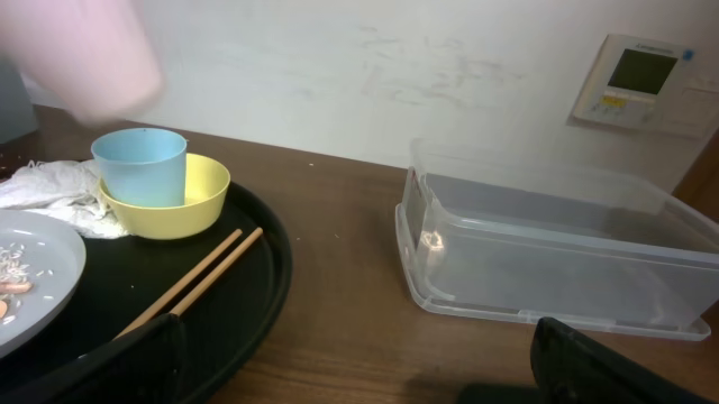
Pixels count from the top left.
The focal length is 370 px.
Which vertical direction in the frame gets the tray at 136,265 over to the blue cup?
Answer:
Up.
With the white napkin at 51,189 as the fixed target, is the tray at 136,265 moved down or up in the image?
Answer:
Up.
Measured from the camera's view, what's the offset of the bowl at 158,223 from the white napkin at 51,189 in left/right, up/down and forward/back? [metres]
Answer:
0.105 m to the right / 0.033 m down / 0.004 m back.
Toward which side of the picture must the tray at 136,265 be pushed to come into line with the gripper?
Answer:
Right.
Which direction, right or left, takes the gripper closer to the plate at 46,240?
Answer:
Left.
